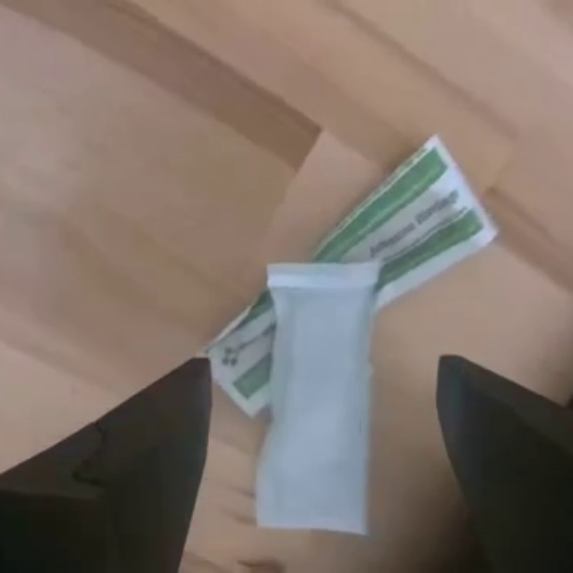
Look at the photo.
1. Estimate the straight-line distance from the gripper tips to the plain white packet at 317,400.
(A) 2.4 cm
(B) 5.0 cm
(C) 10.6 cm
(D) 22.5 cm
B
2. Along the direction of approach, how far does the white-and-green packet at 389,231 lie ahead of the tips?
(A) 7.6 cm
(B) 4.7 cm
B
3. Where do I need to move, side to side and up and down, to be pointing at the white-and-green packet at 389,231?
Right by 1.9 cm; up by 2.0 cm.
